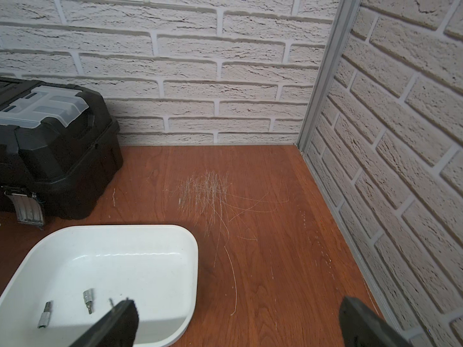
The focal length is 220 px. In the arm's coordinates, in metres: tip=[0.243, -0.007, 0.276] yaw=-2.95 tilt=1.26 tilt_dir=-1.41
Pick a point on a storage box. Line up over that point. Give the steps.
Storage box: at (194, 266)
Where the gripper would land: below the image
Gap right in the image ≈ -0.049 m
Gap up in the image ≈ 0.124 m
Image right, in the arm's axes = (cos(yaw), sin(yaw)) = (cos(-2.95), sin(-2.95)) = (-0.982, -0.190)
Image up, in the arm's axes = (-sin(yaw), cos(yaw)) = (0.190, -0.982)
Move = gap right × image right + gap up × image up = -0.049 × (-0.982, -0.190) + 0.124 × (0.190, -0.982) = (0.072, -0.112) m
New position = tip + move = (0.243, -0.007) + (0.072, -0.112) = (0.315, -0.119) m
Length of the move = √(0.072² + (-0.112)²) = 0.133 m
Already lined up (within 0.02 m)? 0.133 ≥ 0.02, so no
